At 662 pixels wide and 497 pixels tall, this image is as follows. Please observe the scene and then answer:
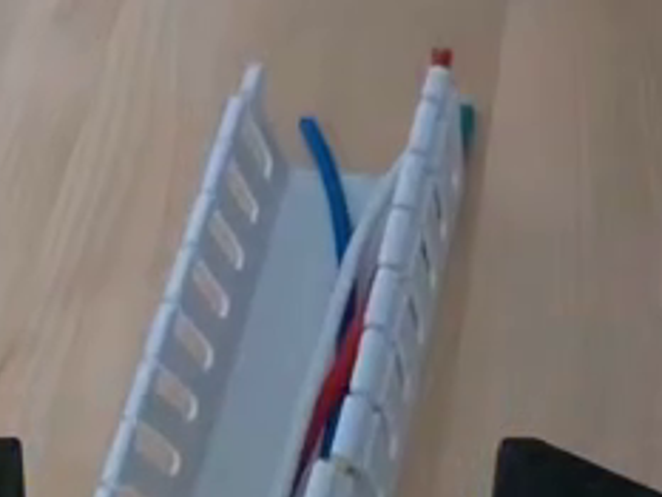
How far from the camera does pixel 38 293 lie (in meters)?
0.272

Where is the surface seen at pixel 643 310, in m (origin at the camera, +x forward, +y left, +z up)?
(0.230, -0.072, -0.015)

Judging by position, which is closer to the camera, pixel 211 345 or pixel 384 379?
pixel 384 379

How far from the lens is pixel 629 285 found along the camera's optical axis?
234mm

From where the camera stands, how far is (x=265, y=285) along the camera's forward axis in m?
0.256

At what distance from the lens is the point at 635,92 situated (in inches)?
10.28

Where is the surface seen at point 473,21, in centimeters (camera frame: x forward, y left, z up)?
(28.7, -4.0, 6.7)

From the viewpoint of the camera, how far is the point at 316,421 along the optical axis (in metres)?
0.231

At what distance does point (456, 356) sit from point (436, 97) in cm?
6.3

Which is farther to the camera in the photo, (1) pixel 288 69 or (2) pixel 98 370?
(1) pixel 288 69

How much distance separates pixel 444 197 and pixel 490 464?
65 mm

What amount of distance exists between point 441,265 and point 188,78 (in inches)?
4.47

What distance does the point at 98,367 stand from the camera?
0.833ft

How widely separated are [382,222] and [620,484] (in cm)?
16.4

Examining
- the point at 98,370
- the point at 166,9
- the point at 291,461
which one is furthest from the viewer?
the point at 166,9

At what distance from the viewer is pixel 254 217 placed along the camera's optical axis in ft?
0.872

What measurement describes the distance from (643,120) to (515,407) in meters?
0.086

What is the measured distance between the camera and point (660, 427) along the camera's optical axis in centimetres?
21.5

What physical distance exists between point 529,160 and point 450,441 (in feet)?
0.266

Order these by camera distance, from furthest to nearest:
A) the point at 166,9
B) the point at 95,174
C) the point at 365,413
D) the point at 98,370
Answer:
the point at 166,9 → the point at 95,174 → the point at 98,370 → the point at 365,413

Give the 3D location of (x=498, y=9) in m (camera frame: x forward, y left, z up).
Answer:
(0.286, -0.048, 0.069)

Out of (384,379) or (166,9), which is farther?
(166,9)

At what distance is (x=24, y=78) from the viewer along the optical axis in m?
0.321
